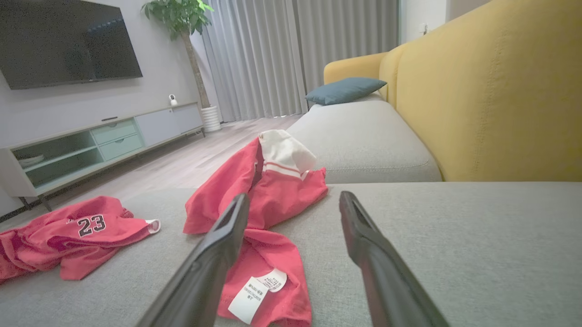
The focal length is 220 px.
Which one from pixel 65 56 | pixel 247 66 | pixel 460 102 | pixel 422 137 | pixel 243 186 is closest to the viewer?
pixel 243 186

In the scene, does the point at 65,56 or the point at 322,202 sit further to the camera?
the point at 65,56

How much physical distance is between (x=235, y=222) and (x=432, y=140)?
28.41 inches

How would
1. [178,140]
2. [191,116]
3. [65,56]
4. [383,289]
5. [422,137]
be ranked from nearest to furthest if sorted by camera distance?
[383,289] → [422,137] → [65,56] → [191,116] → [178,140]

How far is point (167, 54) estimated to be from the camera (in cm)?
300.8

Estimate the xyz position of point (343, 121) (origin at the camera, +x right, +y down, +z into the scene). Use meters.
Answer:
(0.222, -0.254, 0.954)

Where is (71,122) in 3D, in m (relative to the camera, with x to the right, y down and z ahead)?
(-2.011, -0.538, 1.974)

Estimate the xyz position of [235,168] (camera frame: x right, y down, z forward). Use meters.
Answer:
(-0.079, -0.019, 0.317)

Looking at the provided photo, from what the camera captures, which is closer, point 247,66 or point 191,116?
point 191,116

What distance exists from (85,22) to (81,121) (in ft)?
3.074

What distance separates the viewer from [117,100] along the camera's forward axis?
237.6 centimetres

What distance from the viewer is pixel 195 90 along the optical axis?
136.90 inches

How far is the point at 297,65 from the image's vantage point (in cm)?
350.1

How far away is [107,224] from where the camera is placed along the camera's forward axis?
13.71 inches

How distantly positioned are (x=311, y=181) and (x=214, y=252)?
31.9 centimetres

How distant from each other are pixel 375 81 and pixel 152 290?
1778mm

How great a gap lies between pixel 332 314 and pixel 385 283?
15.1 cm

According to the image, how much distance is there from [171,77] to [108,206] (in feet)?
10.971

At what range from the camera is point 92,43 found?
2.062 m

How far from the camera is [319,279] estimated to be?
22.3 centimetres

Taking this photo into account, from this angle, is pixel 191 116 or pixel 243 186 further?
pixel 191 116

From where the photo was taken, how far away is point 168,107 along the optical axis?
2.586 metres

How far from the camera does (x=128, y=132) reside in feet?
7.059
